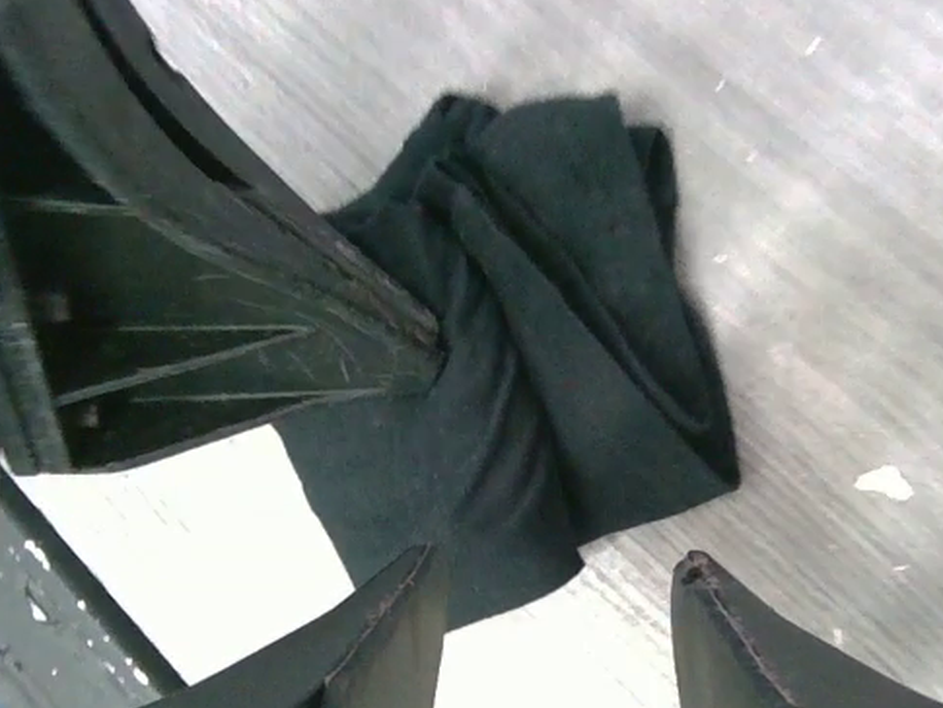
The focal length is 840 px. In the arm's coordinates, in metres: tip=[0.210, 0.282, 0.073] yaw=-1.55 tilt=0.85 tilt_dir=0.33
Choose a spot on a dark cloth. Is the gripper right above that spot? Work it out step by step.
Dark cloth: pixel (564, 436)
Where the gripper would land: (633, 525)
Error right in the picture ≈ -0.014 m
Error up in the picture ≈ 0.021 m
Picture right, in the arm's axes = (cos(yaw), sin(yaw)) = (cos(-1.55), sin(-1.55)) = (0.021, -1.000)
Picture up, in the arm's axes = (-sin(yaw), cos(yaw)) = (1.000, 0.021)
Move = error right × picture right + error up × picture up = -0.014 × (0.021, -1.000) + 0.021 × (1.000, 0.021) = (0.021, 0.014) m
Goal = tip + move = (0.210, 0.282) + (0.021, 0.014) = (0.231, 0.296) m
Length of the move = √(0.021² + 0.014²) = 0.025 m
Lined up (within 0.02 m)? 0.025 ≥ 0.02, so no
